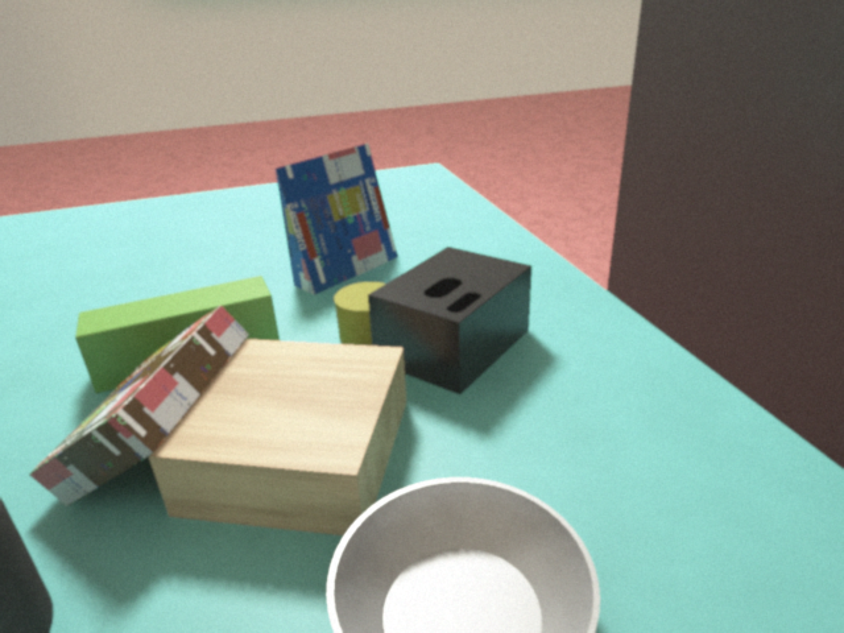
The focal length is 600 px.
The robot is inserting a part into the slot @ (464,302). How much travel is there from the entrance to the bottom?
0.8 cm
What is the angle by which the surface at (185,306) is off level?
1 deg
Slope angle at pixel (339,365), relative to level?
0 deg
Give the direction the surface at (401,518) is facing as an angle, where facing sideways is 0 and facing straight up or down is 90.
35 deg
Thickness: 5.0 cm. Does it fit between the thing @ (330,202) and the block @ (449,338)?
Yes
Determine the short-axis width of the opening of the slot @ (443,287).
1.6 cm
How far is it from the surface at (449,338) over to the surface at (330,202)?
20.4 cm
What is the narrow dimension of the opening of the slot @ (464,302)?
1.1 cm
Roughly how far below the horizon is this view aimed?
29 deg
